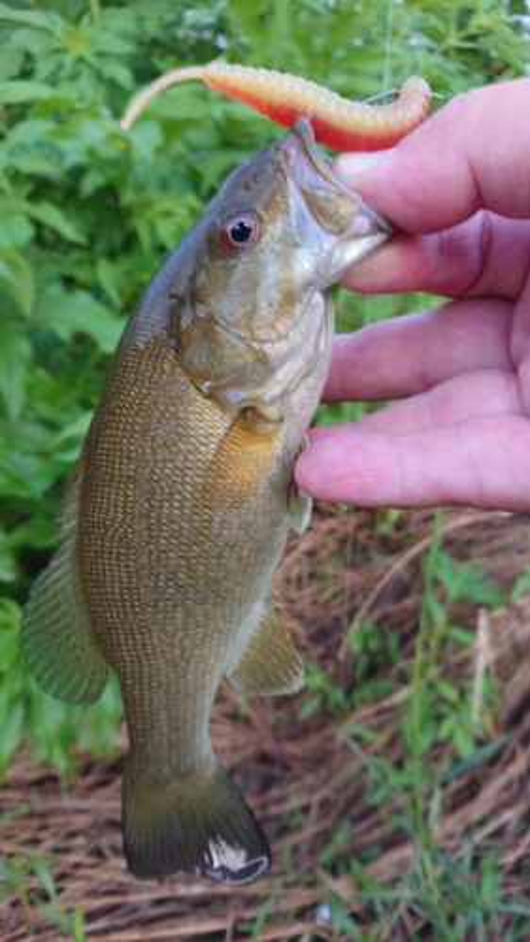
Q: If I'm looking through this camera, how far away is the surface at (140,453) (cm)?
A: 27.3
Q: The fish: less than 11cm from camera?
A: nope
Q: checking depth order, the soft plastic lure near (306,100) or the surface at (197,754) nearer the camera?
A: soft plastic lure near (306,100)
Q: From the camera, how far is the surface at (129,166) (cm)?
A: 38.7
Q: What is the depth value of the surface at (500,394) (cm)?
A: 30.8
